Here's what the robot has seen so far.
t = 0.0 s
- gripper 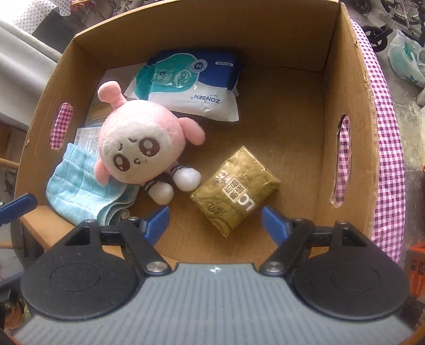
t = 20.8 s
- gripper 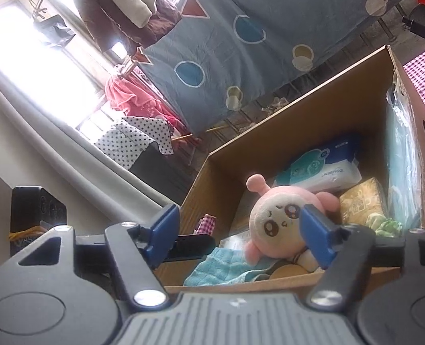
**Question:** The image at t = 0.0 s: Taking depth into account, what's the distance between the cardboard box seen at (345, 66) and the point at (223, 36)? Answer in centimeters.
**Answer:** 14.6 cm

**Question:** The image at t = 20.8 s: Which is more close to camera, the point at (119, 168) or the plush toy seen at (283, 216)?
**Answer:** the plush toy seen at (283, 216)

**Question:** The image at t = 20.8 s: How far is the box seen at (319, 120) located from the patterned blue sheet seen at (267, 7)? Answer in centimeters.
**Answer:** 148.2 cm

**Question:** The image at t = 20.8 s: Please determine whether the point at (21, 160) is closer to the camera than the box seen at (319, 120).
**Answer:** no

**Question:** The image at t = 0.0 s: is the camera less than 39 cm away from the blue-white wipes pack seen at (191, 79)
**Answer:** yes

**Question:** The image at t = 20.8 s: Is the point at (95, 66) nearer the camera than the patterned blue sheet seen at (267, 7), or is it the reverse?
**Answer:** the patterned blue sheet seen at (267, 7)

